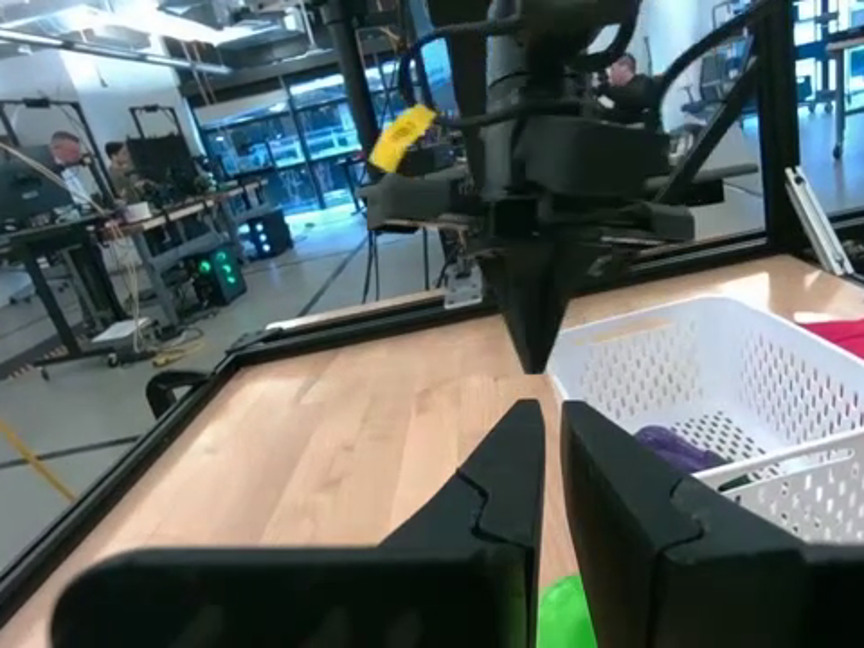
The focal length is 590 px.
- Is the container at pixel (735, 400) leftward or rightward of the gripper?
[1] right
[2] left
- [1]
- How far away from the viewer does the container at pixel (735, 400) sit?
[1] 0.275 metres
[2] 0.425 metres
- [2]
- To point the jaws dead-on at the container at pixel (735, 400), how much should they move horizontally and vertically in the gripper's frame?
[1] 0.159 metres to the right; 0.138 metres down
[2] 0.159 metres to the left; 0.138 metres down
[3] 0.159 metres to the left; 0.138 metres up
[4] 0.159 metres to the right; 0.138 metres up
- [1]
